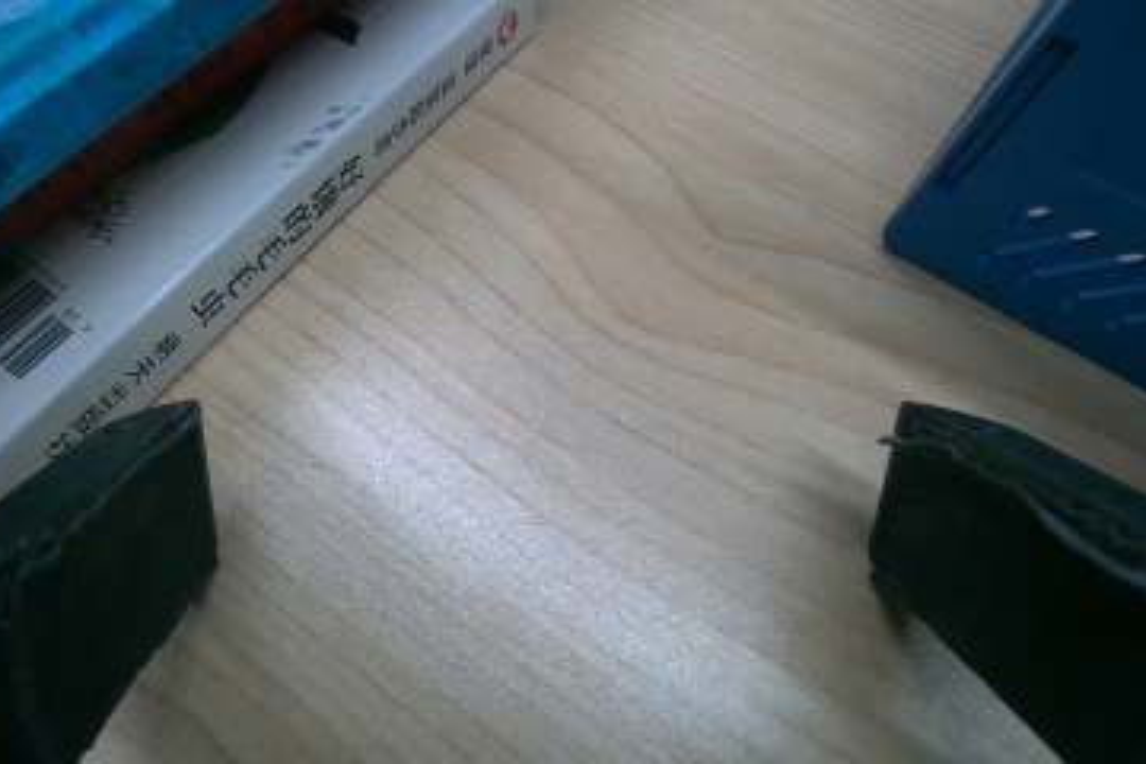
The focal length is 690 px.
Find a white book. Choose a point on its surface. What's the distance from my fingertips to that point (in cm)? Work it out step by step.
Where the fingertips would meet: pixel (532, 434), depth ≈ 11.2 cm
White book: pixel (205, 240), depth ≈ 10.5 cm
Forward = object depth − fingertip depth = 10.5 − 11.2 = -0.7 cm
Right of the fingertips ≈ -5.0 cm
Down from the fingertips ≈ -3.0 cm
Total distance = √(forward² + right² + down²) = √((-0.7)² + (-5.0)² + (-3.0)²) = 5.9 cm
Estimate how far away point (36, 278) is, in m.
0.102
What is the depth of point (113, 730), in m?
0.090
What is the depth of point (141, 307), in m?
0.098
